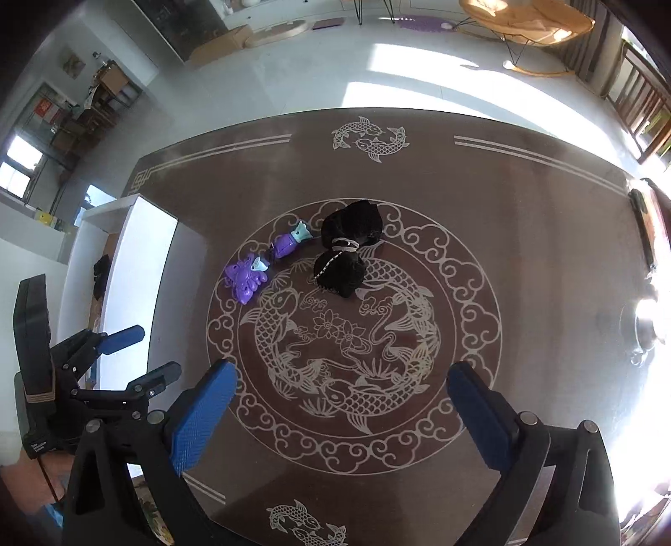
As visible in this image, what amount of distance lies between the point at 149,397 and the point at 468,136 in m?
0.477

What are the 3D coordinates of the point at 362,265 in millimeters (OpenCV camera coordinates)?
(22, -23, 259)

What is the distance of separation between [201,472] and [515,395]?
1.461ft

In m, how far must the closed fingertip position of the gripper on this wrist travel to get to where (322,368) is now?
0.160

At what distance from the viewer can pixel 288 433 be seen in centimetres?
27.0

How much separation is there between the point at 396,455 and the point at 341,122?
468 mm

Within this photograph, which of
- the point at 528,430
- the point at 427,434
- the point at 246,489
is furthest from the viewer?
the point at 246,489

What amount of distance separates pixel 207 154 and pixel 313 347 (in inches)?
16.59

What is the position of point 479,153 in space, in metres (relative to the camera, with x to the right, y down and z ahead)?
(0.198, -0.192, 0.294)

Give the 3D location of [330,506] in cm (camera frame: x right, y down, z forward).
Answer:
(-1.2, 27.1, 23.7)

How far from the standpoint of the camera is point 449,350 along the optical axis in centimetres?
25.4

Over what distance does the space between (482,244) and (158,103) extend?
3236 millimetres

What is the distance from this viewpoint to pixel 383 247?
0.965 feet

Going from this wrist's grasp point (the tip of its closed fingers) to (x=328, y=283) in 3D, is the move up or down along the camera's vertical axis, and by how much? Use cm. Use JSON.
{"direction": "up", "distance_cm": 4.2}

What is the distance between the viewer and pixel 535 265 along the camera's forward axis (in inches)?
9.78

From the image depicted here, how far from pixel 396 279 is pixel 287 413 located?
0.201 metres

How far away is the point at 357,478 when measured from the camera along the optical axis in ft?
0.792

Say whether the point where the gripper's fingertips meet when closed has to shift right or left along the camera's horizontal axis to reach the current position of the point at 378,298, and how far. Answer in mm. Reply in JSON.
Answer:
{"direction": "right", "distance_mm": 42}

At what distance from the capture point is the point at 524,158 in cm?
27.7

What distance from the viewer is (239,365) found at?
0.301m

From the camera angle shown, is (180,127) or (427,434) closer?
(427,434)

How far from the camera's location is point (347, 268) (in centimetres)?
25.7

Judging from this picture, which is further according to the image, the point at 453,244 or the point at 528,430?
the point at 453,244

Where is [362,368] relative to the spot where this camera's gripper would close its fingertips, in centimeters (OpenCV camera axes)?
(2.3, 5.0, 14.1)

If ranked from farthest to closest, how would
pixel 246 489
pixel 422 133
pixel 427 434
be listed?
pixel 422 133, pixel 246 489, pixel 427 434

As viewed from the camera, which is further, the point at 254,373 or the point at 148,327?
the point at 148,327

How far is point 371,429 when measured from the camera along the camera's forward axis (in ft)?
0.829
